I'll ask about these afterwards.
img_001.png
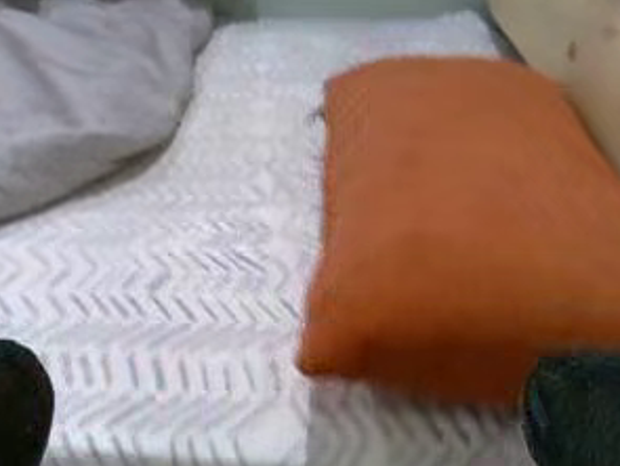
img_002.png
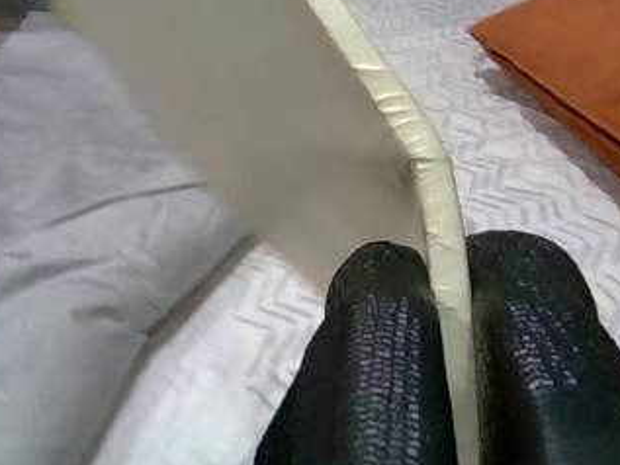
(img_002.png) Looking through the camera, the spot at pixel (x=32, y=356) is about 21 inches away.
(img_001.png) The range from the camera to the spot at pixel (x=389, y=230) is 21 inches.
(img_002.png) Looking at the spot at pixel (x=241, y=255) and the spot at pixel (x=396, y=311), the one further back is the spot at pixel (x=241, y=255).
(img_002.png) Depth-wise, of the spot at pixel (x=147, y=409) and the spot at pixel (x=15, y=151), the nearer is the spot at pixel (x=147, y=409).
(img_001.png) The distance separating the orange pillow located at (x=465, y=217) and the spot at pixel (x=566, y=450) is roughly 18 inches.
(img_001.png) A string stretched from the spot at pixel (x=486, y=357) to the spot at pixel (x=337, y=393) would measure 4 inches.
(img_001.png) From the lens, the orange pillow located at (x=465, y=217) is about 21 inches away.
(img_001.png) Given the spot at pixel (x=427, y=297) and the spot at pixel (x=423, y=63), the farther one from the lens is the spot at pixel (x=423, y=63).
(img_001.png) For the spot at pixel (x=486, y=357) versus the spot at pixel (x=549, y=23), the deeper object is the spot at pixel (x=549, y=23).
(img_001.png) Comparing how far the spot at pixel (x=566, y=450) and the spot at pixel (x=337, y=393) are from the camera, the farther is the spot at pixel (x=337, y=393).
